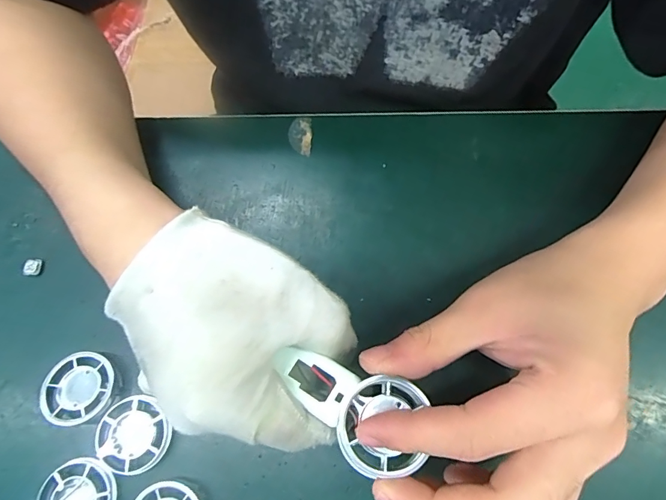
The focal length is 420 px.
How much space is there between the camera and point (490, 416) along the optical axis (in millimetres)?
146

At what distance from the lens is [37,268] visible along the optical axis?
0.28m

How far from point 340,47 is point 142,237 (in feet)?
0.78

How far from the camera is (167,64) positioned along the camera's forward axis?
794mm

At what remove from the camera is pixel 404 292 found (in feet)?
0.86

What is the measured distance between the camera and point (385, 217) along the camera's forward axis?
277 millimetres

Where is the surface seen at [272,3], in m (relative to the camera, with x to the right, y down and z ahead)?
(-0.045, -0.184, 0.316)

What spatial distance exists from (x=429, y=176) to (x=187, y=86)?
2.196 ft

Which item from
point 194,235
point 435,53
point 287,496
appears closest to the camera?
point 194,235

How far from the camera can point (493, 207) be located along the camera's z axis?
27.2 cm

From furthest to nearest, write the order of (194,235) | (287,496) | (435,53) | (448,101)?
(448,101), (435,53), (287,496), (194,235)

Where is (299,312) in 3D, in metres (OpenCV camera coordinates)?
(-0.013, 0.026, 0.173)

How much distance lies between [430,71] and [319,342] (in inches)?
9.94

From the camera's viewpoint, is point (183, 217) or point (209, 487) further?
point (209, 487)

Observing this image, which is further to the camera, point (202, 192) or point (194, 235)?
point (202, 192)

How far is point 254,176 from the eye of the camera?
289 millimetres

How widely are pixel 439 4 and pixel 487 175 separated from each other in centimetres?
12.4

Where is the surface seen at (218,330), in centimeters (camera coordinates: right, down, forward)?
(-4.3, 3.1, 16.2)

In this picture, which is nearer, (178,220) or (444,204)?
(178,220)

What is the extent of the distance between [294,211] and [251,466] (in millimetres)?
154

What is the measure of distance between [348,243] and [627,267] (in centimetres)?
15.3

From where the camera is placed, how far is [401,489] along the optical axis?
0.16 meters

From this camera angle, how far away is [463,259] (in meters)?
0.26
